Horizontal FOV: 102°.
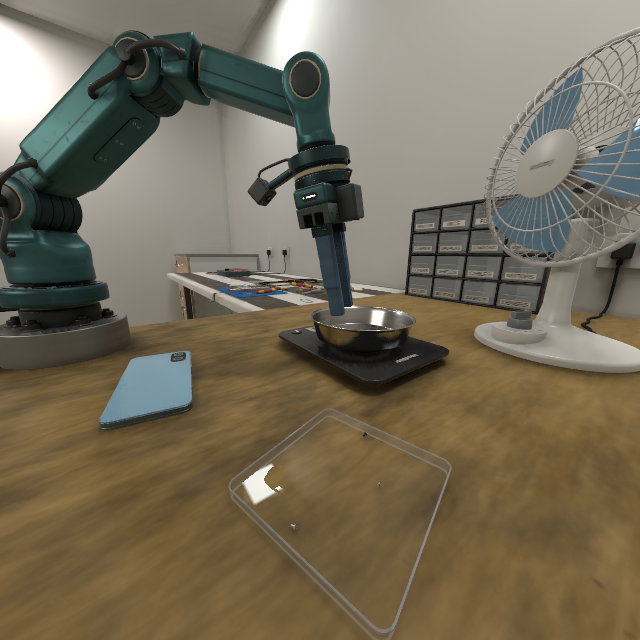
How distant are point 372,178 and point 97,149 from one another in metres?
1.138

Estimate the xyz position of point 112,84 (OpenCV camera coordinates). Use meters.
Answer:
(-0.226, -0.256, 0.279)

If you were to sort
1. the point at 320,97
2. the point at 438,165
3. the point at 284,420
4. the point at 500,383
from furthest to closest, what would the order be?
the point at 438,165
the point at 500,383
the point at 320,97
the point at 284,420

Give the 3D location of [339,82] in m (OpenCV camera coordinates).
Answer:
(0.098, -1.198, 1.293)

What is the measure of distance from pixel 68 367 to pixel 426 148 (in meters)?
1.226

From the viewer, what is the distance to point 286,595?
0.372ft

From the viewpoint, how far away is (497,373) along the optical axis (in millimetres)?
329

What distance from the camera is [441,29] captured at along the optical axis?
2.924 ft

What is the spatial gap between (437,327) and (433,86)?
97.4 cm

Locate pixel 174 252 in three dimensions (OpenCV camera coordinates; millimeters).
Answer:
(-1470, -682, 2591)

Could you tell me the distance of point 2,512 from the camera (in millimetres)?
148

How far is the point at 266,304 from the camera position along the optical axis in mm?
778

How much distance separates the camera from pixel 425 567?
124mm

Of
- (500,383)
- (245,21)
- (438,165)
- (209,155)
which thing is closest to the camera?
(500,383)

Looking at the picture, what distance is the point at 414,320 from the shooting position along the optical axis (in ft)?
1.165

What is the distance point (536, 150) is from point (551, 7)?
74.2cm

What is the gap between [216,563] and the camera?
125 mm

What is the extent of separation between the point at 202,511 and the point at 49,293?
0.363 m

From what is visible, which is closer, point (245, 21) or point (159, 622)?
point (159, 622)

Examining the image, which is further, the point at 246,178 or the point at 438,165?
the point at 246,178

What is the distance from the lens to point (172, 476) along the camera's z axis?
0.568 feet

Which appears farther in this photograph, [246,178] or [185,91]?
[246,178]

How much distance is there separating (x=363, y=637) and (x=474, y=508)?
92 mm
